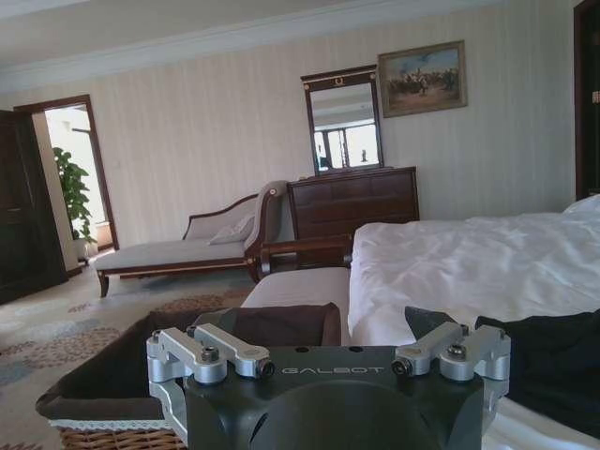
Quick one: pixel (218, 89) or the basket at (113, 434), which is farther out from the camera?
pixel (218, 89)

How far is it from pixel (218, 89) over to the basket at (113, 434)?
roughly 3.74 meters

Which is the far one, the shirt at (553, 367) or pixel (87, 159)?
pixel (87, 159)

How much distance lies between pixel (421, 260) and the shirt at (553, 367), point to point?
roughly 0.65 meters

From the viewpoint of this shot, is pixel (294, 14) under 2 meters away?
nope

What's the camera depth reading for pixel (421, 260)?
roughly 1.14 meters

